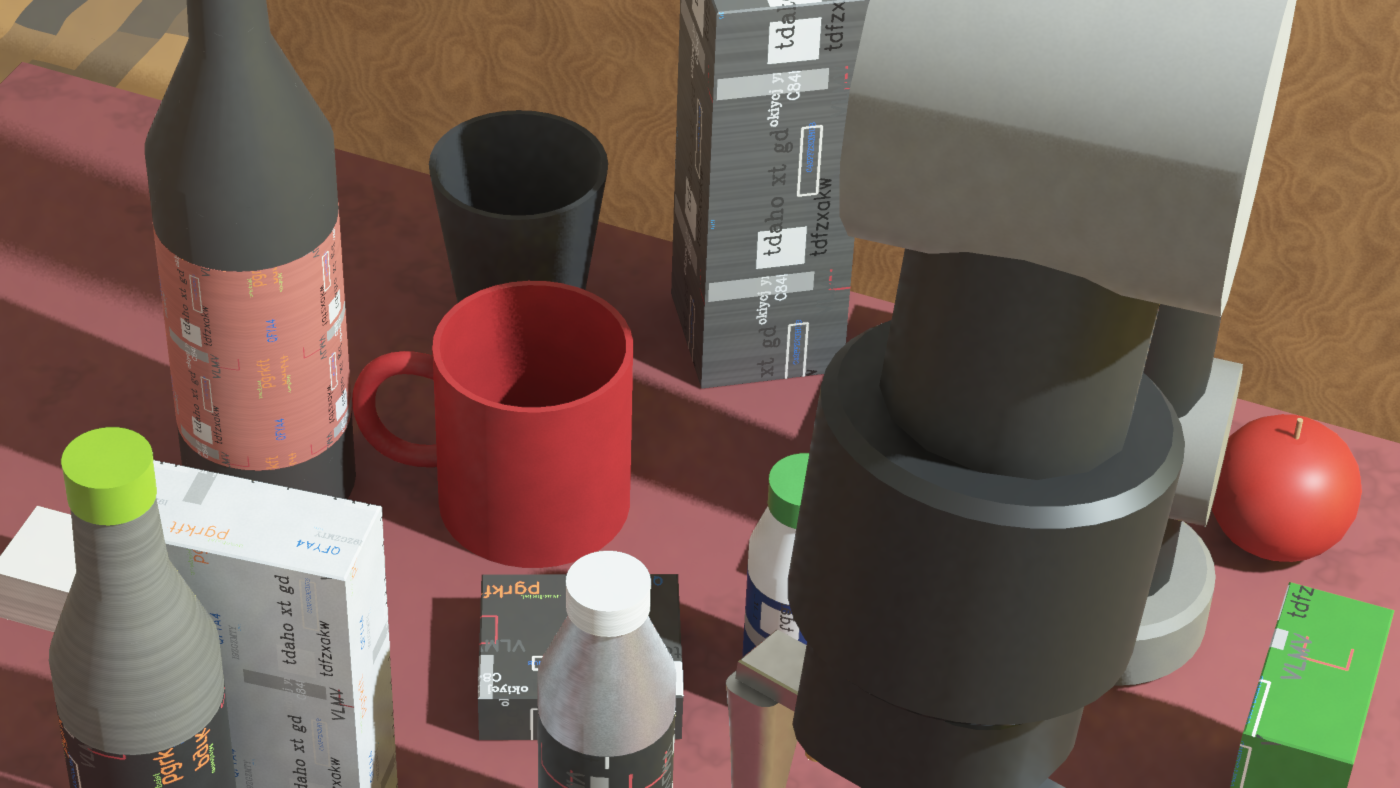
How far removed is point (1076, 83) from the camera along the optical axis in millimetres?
524

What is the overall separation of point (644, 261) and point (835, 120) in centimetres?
18.8

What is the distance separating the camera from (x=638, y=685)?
1.061 meters

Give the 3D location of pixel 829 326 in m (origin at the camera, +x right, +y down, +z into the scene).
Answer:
(0.060, -0.031, 1.359)

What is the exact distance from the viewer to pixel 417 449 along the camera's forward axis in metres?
1.295

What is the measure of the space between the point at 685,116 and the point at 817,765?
1.009 feet

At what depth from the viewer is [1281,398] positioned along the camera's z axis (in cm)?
171.7

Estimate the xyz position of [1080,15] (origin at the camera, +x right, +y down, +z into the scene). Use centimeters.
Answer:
(6.8, -6.8, 52.7)

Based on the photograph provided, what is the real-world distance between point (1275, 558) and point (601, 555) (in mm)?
359

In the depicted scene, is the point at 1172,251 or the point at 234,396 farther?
the point at 234,396

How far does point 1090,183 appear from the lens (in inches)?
20.78

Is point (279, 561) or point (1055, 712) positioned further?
point (279, 561)

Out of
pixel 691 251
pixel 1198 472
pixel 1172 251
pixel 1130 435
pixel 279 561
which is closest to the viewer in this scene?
pixel 1172 251

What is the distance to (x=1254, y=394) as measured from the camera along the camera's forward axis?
1.723 meters

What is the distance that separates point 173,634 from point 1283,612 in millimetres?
421

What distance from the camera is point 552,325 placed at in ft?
4.244

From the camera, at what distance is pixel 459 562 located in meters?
1.281
